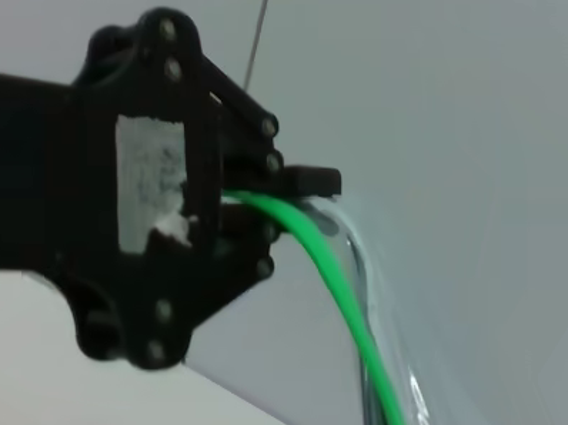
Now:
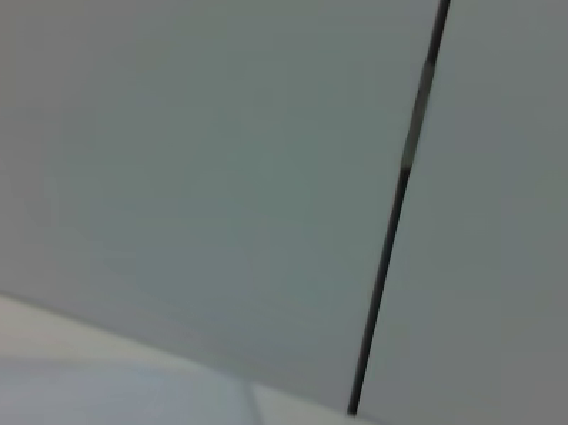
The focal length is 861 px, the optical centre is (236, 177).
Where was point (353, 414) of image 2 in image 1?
out of view
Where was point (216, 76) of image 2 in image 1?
out of view
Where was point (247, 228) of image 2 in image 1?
out of view
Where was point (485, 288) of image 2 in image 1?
out of view
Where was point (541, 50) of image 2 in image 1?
out of view
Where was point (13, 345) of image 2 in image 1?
out of view
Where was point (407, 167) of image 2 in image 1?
out of view
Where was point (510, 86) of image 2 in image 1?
out of view
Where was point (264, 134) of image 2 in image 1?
out of view
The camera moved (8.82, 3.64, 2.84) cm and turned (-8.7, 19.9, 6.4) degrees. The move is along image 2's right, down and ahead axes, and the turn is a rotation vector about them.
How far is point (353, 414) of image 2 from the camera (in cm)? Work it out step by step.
In image 1: out of view, so can't triangulate
Depth by eye ~ 39.7 cm
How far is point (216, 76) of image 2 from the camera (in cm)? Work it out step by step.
In image 1: out of view, so can't triangulate
Depth by eye ~ 38.9 cm
